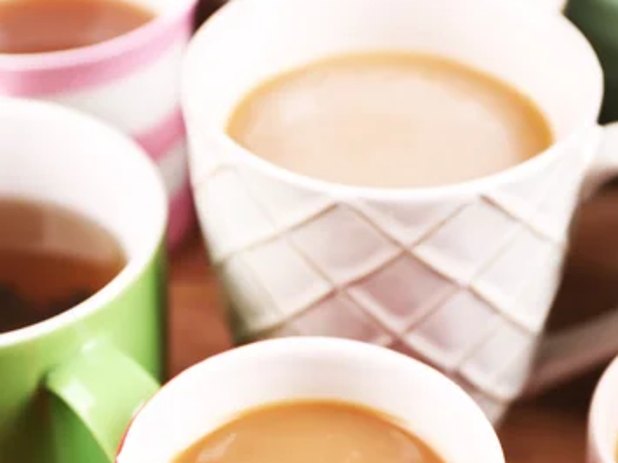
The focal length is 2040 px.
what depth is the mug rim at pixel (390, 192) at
Roughly 49.2 centimetres

